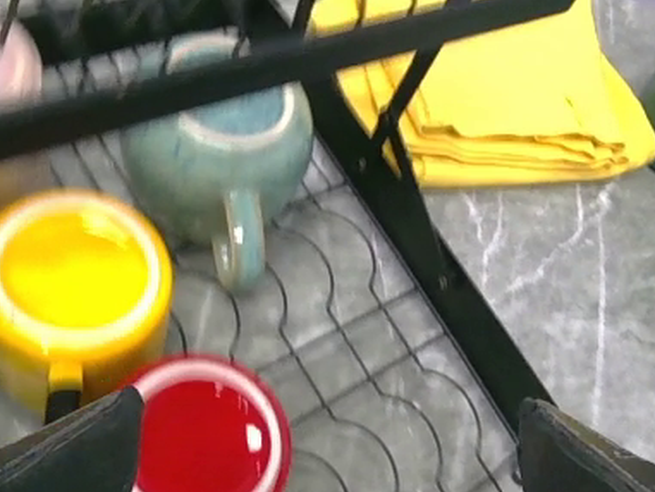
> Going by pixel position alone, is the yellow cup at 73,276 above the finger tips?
yes
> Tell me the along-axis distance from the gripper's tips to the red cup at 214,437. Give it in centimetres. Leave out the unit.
6.4
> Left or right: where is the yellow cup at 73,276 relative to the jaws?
left
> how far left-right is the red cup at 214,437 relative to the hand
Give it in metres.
left: 0.054
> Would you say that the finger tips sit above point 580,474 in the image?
yes
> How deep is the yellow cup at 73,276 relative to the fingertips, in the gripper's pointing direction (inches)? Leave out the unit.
4.7
